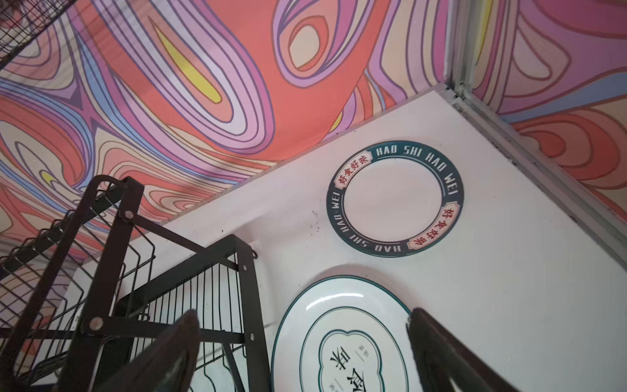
What's the distance from my viewpoint to the spot at pixel <99, 135>? I need it in centimeters. The camera sees the spot at pixel <99, 135> at a depth of 45.7 centimeters.
Checking: how far is the spot at pixel <287, 191> from my camera right now? I need it in centimeters. The spot at pixel <287, 191> sits 47.7 centimeters from the camera.
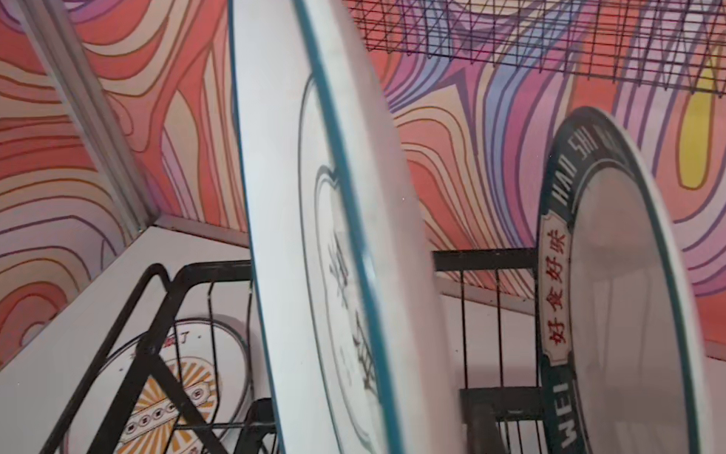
What's the distance from my viewpoint to the spot at pixel <143, 110>? I need it in centimeters. The camera sees the spot at pixel <143, 110> at a depth of 71.8 centimeters.
Checking: how far is the spot at pixel <55, 211> from my camera right now? I need it in centimeters. The spot at pixel <55, 211> sits 74.6 centimeters from the camera.
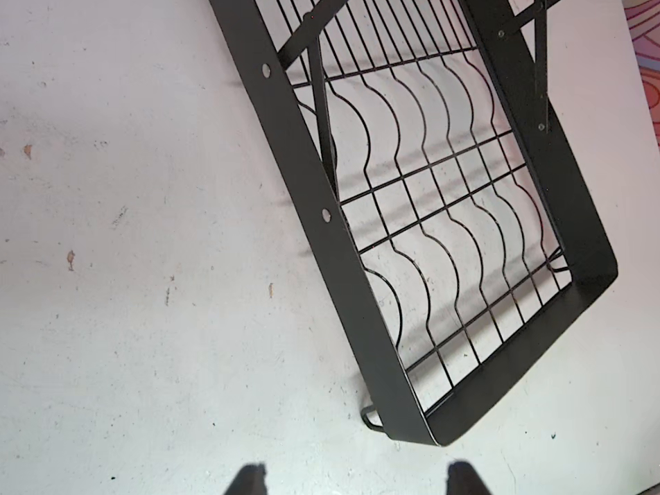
What's the distance from my viewpoint to the spot at pixel <402, 480>? I need it in centimeters. The camera sees the spot at pixel <402, 480> at a depth of 35.4 centimeters.
Checking: how far is the spot at pixel <96, 193> from my camera right now? I need it in centimeters. The spot at pixel <96, 193> sits 29.0 centimeters from the camera.
